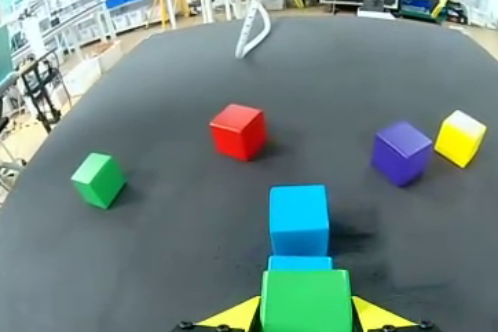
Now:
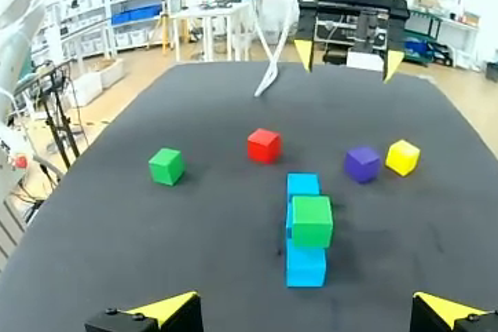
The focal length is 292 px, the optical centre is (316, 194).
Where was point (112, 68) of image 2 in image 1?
[109, 51]
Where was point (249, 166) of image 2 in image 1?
[217, 166]
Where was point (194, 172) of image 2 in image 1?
[139, 185]
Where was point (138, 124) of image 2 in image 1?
[88, 116]
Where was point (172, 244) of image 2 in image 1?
[100, 317]
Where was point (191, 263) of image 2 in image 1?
out of view
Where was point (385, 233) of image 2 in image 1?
[448, 284]
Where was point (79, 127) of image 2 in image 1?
hidden
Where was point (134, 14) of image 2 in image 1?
out of view
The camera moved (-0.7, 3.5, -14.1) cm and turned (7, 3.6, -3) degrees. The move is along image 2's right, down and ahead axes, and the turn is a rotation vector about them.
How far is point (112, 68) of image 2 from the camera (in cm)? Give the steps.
In image 1: (109, 51)
Lens distortion: too large to triangulate
Estimated depth ≈ 240.6 cm
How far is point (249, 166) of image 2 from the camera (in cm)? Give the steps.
In image 1: (217, 166)
Lens distortion: small
Without the rotation = (217, 166) rotated by (-7, -3.6, 3) degrees = (197, 196)
Shift in x = 197 − 249 = -52 px
Pixels from centre = 197 − 316 = -119 px
Depth = (focal length × move right − pixels from centre × move ahead) / shift = (292 × (-0.7) − (-119) × (-14.1)) / (-52) = (-204.4 − 1677.9) / (-52) = -1882.3 / (-52) = 36.2 cm
